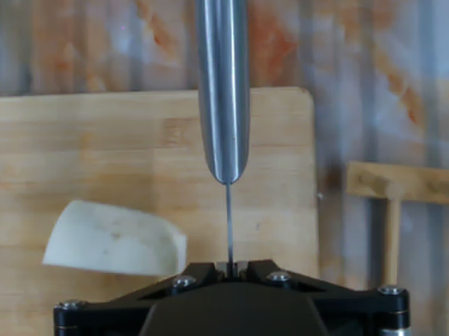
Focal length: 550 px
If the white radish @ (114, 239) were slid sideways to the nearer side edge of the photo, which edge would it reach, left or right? left
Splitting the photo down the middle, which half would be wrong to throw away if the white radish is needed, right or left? left
